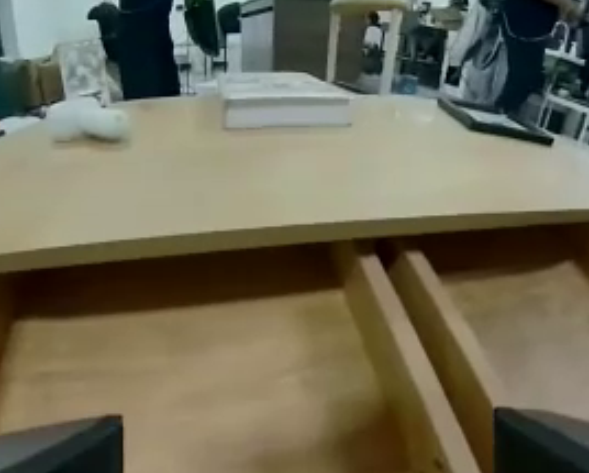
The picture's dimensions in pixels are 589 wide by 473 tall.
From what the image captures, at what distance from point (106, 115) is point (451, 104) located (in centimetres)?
57.0

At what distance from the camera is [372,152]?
13.45 inches

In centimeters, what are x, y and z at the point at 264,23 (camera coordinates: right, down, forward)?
(-15.3, -104.5, 148.8)

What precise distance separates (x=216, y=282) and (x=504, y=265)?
1.071 feet

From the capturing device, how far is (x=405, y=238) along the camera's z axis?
26.9cm

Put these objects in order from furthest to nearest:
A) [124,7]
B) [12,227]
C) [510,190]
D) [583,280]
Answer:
[124,7], [583,280], [510,190], [12,227]

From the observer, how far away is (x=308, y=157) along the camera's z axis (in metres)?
0.320

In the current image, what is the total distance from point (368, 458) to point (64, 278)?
1.071 ft

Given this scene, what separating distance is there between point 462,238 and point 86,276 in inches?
16.88

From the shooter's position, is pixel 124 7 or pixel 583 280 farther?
pixel 124 7

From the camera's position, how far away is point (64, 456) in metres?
0.077

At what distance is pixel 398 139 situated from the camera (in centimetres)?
39.1

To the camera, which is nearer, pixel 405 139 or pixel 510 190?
pixel 510 190

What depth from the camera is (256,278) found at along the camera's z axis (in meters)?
0.322

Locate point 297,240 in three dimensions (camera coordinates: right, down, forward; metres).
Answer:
(0.002, 0.003, 0.218)

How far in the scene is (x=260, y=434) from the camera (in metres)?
0.209

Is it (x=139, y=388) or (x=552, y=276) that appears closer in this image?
(x=139, y=388)

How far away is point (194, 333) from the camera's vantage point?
27.0cm

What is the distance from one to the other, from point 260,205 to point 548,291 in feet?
1.114

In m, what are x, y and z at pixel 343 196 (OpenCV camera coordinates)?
(0.037, -0.030, 0.250)

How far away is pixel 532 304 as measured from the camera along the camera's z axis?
30.6 centimetres

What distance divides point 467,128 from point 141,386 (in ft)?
1.777

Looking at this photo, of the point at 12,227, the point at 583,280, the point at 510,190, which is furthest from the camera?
the point at 583,280
